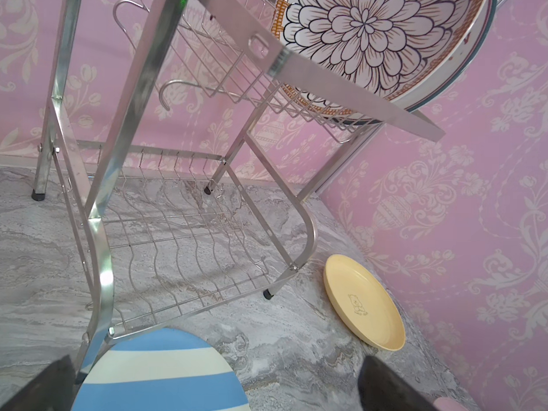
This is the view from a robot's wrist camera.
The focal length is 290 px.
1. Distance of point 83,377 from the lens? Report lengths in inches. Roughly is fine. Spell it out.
Ten inches
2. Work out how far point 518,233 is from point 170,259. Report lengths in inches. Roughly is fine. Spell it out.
Twenty-nine inches
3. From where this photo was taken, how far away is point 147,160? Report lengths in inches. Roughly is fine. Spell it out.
Twenty-one inches
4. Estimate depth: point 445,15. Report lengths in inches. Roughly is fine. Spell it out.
Twelve inches
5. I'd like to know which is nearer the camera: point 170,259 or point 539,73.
Point 170,259
